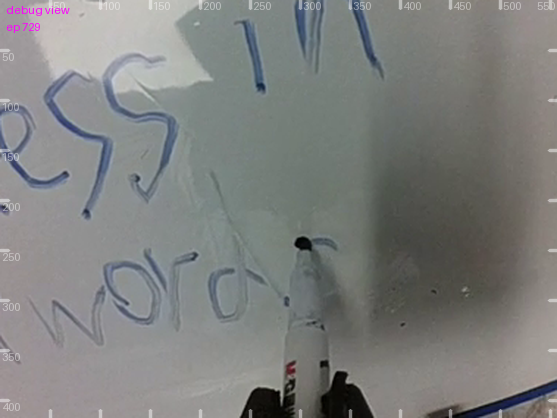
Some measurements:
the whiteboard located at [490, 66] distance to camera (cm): 11.7
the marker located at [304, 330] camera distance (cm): 11.2
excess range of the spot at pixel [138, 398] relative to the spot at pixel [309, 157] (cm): 4.1
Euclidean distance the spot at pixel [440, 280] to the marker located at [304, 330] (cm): 5.4
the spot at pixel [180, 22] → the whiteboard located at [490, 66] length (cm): 7.8
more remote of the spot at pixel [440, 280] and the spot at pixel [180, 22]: spot at pixel [440, 280]
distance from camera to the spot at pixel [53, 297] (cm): 15.2
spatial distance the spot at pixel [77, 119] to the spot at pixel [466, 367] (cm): 14.5
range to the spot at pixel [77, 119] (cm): 12.6
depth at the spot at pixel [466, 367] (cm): 16.0
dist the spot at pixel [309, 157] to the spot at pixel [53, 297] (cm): 9.4
